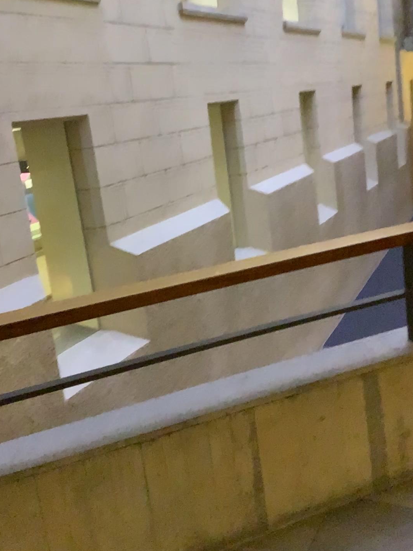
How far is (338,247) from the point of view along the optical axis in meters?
2.16

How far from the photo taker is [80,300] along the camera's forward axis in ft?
6.22

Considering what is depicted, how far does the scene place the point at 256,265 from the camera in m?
2.03

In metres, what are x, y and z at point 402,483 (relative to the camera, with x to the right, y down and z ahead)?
(0.73, 0.77, 2.36)

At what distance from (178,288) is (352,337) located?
2.60 ft

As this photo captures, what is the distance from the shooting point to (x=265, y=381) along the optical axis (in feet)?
7.25

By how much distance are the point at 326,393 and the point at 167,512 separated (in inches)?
26.1

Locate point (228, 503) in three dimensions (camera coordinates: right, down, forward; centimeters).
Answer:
(7, 76, 212)

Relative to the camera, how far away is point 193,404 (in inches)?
83.0

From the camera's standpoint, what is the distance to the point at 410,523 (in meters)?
2.14

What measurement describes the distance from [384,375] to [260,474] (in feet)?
1.86

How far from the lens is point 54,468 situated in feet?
6.18

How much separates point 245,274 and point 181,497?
75 cm

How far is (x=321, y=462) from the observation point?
223 cm

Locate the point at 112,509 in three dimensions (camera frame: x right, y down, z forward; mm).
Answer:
(-293, 723, 1969)

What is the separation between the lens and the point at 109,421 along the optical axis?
2057mm
